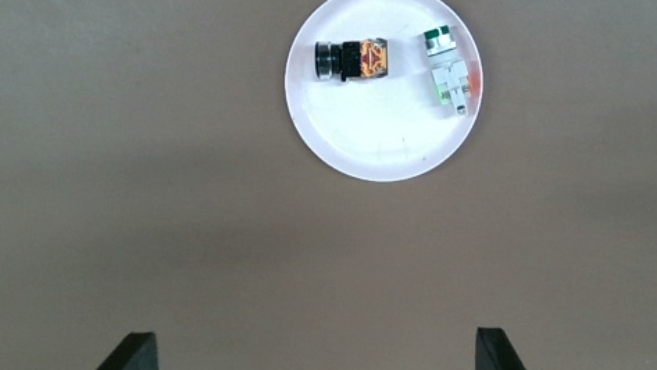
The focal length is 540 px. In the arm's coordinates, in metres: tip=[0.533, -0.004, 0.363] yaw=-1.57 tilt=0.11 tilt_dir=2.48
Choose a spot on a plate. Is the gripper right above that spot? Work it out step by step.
Plate: pixel (385, 128)
Spot straight below the gripper: (370, 135)
Gap right in the picture: about 0.015 m
Gap up in the picture: about 0.006 m
Picture right, in the arm's axes = (cos(yaw), sin(yaw)) = (cos(-1.57), sin(-1.57)) = (0.001, -1.000)
Picture up, in the arm's axes = (-sin(yaw), cos(yaw)) = (1.000, 0.001)
Move = gap right * picture right + gap up * picture up = 0.015 * (0.001, -1.000) + 0.006 * (1.000, 0.001) = (0.006, -0.015) m
Goal = tip + move = (0.533, -0.004) + (0.006, -0.015) = (0.539, -0.019) m
Distance to move = sqrt(0.006^2 + (-0.015)^2) = 0.016 m
Lined up (within 0.02 m)? 0.016 < 0.02, so yes
